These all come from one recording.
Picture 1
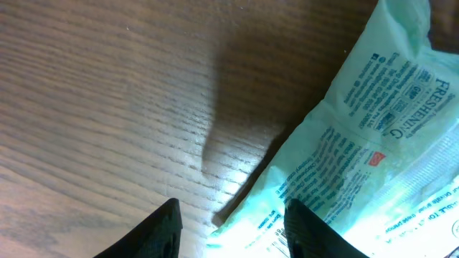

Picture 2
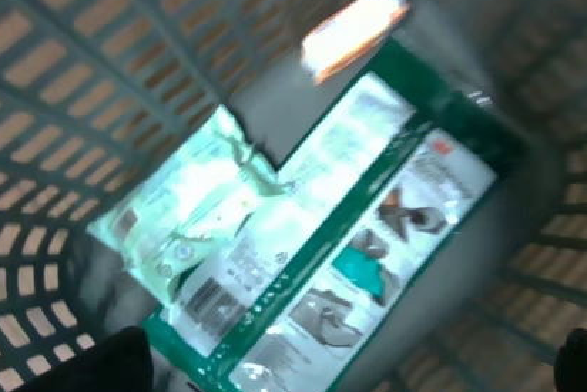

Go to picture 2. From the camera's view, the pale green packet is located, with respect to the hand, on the left.
